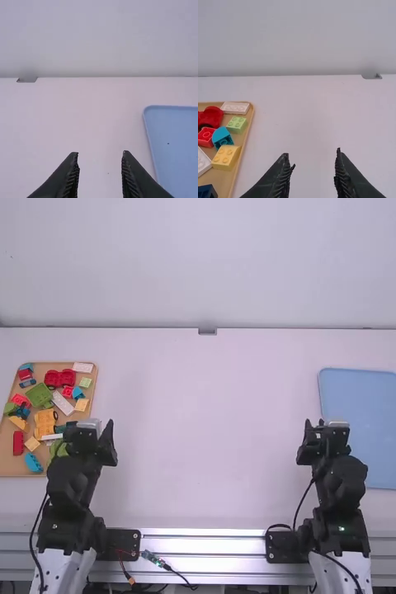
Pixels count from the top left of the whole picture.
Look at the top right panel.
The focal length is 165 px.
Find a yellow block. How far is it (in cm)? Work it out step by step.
Pixel: (225, 157)
Edge pixels: (217, 152), (236, 162)
Size in pixels = sqrt((236 - 217)**2 + (162 - 152)**2) = 21 px
Real size ~ 3.8 cm
Distance = focal length * real size / size in pixels = 165 * 3.8 / 21 = 29.9 cm
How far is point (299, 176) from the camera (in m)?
0.284
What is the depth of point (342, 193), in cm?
8.6
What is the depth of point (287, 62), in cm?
55.1
